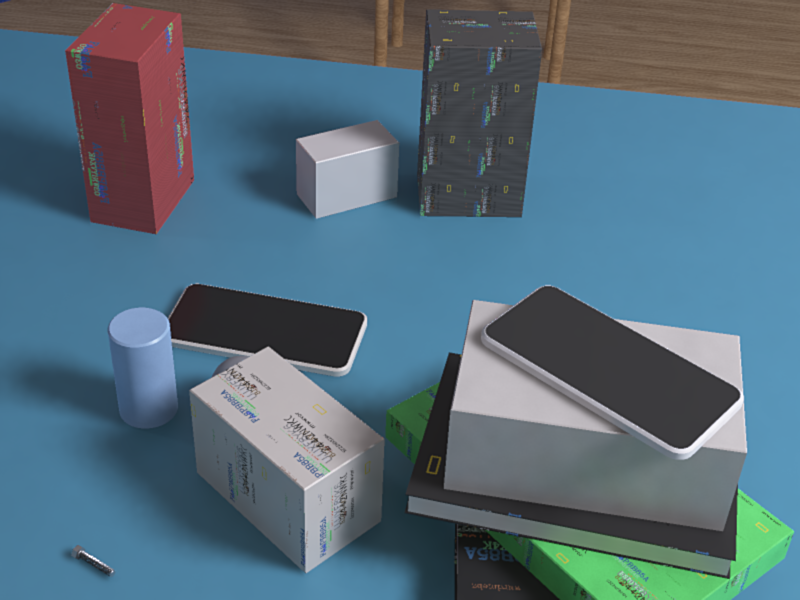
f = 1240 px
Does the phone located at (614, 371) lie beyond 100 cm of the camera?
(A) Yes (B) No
B
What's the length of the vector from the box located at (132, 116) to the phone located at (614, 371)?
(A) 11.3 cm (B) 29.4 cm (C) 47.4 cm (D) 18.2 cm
C
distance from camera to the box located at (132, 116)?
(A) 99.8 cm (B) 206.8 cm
A
